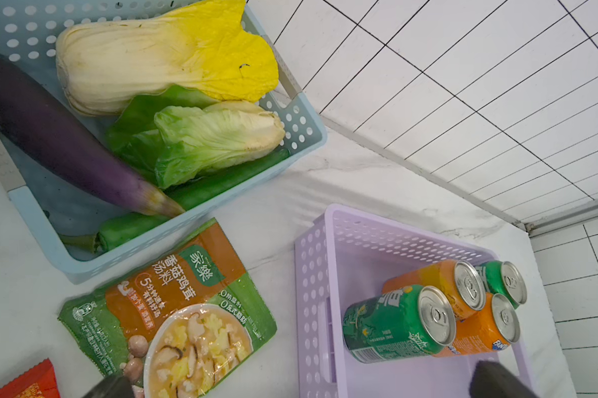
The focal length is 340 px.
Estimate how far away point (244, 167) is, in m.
0.350
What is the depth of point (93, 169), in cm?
26.8
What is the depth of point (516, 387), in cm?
8.0
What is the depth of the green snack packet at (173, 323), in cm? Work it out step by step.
Physical size ≈ 11.9 cm
Endpoints: (137, 269), (215, 385)
Apparent size = √((215 − 137)² + (385 − 269)²) = 140 px
Distance = focal length × physical size ÷ apparent size = 340 × 11.9 ÷ 140 = 28.9 cm
